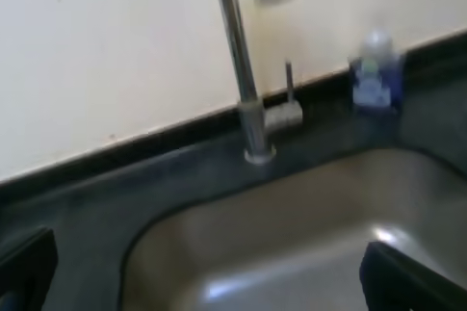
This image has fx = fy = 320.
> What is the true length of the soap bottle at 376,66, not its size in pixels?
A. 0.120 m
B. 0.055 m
A
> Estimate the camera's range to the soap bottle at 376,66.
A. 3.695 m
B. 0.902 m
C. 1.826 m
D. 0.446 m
D
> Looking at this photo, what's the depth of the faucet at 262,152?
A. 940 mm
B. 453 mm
B
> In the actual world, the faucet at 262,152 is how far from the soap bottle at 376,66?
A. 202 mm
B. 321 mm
A
